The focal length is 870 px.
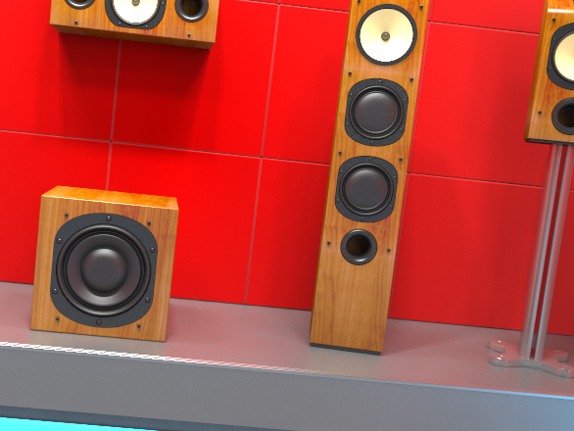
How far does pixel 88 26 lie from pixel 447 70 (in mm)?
1187

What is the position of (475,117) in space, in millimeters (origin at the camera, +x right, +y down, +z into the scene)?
(624, -327, 2980)

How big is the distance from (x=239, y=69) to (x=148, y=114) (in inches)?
13.1

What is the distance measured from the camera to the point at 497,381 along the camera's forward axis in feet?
7.66

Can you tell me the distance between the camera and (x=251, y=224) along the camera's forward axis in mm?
2909

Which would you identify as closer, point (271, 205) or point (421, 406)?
point (421, 406)

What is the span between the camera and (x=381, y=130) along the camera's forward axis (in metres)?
2.40

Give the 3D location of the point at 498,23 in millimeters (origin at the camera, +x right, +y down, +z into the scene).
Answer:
(691, -633, 2959)

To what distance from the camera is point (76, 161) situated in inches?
110

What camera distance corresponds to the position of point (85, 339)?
7.27 ft

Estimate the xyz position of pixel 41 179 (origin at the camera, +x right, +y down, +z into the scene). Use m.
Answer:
(-0.80, -0.12, 2.79)

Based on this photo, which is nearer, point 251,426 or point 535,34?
point 251,426

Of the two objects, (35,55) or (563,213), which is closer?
(563,213)

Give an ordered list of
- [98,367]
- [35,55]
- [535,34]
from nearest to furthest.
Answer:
[98,367]
[35,55]
[535,34]

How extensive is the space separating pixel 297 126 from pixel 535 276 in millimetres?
890

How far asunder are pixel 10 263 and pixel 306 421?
1203 millimetres

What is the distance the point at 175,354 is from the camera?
86.1 inches

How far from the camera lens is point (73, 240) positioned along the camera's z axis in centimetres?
222

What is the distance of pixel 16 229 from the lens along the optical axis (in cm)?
280

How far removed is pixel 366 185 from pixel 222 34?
0.79m

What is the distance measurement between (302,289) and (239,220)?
1.04 ft

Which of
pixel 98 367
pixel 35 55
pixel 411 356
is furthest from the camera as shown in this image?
pixel 35 55

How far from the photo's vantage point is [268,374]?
2.16m
